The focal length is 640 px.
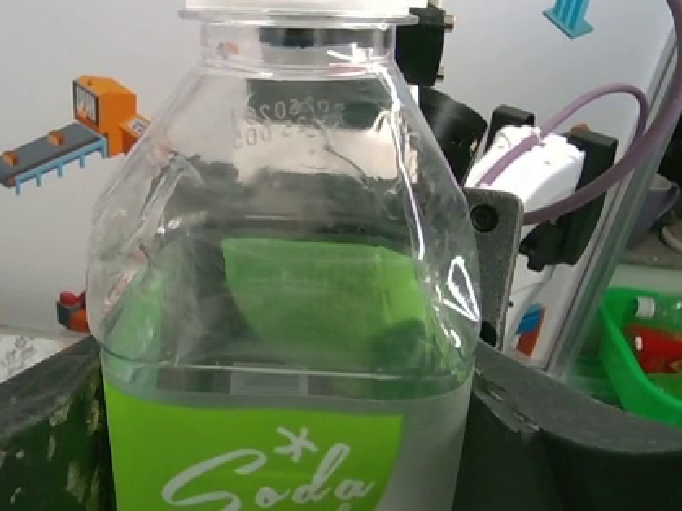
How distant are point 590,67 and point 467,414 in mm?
744

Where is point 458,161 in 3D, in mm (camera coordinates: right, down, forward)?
(47, -38, 261)

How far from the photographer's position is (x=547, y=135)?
47.2 cm

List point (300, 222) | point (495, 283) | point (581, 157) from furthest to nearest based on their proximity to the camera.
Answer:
1. point (581, 157)
2. point (495, 283)
3. point (300, 222)

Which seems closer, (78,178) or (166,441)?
(166,441)

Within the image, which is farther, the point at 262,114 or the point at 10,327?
the point at 10,327

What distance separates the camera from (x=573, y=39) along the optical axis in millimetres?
729

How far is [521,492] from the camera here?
0.247 ft

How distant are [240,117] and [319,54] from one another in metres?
0.01

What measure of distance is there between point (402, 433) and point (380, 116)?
41 mm

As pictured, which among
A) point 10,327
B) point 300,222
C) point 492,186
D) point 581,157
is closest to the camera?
point 300,222

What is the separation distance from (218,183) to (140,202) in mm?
11

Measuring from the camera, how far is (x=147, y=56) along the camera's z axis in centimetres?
71.9

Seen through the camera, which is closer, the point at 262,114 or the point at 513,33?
the point at 262,114

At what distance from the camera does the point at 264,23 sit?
8.2 centimetres

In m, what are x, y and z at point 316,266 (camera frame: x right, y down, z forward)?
(-0.003, 0.001, 0.079)

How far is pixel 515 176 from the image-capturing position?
1.403 feet

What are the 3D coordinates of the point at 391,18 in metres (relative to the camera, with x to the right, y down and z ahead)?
(0.007, -0.033, 0.087)

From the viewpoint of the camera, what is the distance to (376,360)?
0.08m

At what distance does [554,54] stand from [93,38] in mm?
530

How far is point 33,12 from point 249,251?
2.470ft

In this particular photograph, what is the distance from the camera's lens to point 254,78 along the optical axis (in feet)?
0.28

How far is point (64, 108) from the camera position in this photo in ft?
2.45
